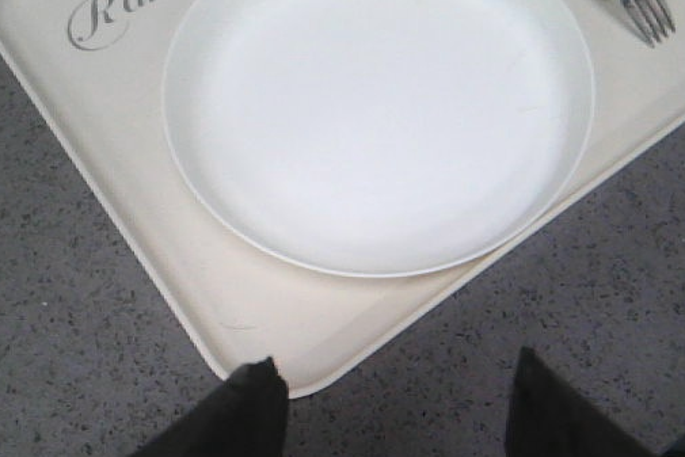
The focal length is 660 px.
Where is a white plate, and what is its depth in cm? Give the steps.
Pixel: (376, 120)
Edge pixels: (166, 120), (590, 120)
Size in pixels = 590 - 166 = 424 px
Physical size ≈ 18.3 cm
Depth = focal length * physical size / size in pixels = 660 * 18.3 / 424 = 28.5 cm
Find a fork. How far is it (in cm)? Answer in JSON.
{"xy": [654, 11], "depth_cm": 32.1}
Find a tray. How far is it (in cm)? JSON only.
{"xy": [80, 31], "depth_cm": 32.7}
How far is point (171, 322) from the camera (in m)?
0.271
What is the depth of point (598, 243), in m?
0.285
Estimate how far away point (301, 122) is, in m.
0.304
